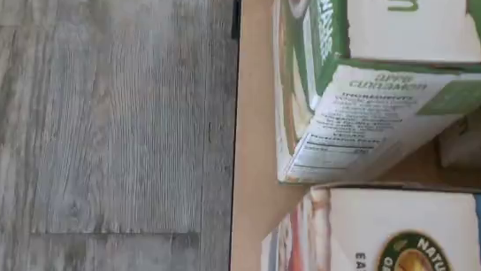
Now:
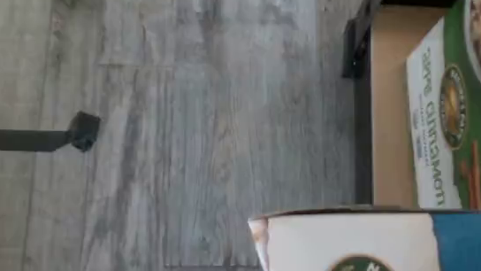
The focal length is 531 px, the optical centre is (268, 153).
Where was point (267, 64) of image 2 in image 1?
[154, 24]
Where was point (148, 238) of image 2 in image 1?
[15, 203]
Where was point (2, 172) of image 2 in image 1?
out of view
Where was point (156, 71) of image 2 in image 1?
[36, 31]
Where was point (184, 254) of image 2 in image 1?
[52, 221]
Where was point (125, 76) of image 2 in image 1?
[3, 37]
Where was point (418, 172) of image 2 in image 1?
[276, 124]
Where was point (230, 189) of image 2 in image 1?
[106, 153]
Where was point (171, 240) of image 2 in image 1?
[39, 205]
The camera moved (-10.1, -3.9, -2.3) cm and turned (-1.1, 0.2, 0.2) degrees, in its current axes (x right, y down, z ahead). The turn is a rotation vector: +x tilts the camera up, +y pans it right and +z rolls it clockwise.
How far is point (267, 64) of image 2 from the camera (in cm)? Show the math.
Match in image 1: (154, 24)
Lens distortion: small
Without the rotation = (154, 24) rotated by (1.1, -0.2, -0.2) degrees = (151, 13)
Shift in x = 151 - 267 = -116 px
Pixels from centre = 151 - 268 = -117 px
Depth = (focal length * move right - pixels from centre * move ahead) / shift = (531 * (-10.1) - (-117) * (-2.3)) / (-116) = (-5363.1 - 269.1) / (-116) = -5632.2 / (-116) = 48.6 cm
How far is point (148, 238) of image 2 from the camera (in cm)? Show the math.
Match in image 1: (15, 203)
Lens distortion: small
Without the rotation = (15, 203) rotated by (1.1, -0.2, -0.2) degrees = (13, 194)
Shift in x = 13 - 148 = -135 px
Pixels from centre = 13 - 268 = -255 px
Depth = (focal length * move right - pixels from centre * move ahead) / shift = (531 * (-10.1) - (-255) * (-2.3)) / (-135) = (-5363.1 - 586.5) / (-135) = -5949.6 / (-135) = 44.1 cm
